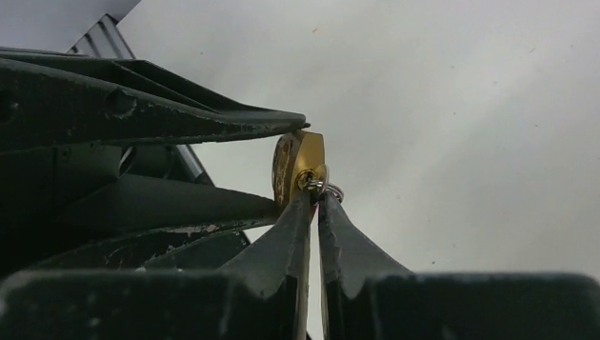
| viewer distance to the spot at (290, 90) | 46.4 centimeters. |
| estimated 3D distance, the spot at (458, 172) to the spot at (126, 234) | 30.0 centimeters. |
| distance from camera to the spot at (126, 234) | 13.9 centimeters. |
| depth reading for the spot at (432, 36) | 40.9 centimeters. |
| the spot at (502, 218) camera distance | 33.8 centimeters. |
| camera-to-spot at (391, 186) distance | 38.5 centimeters. |
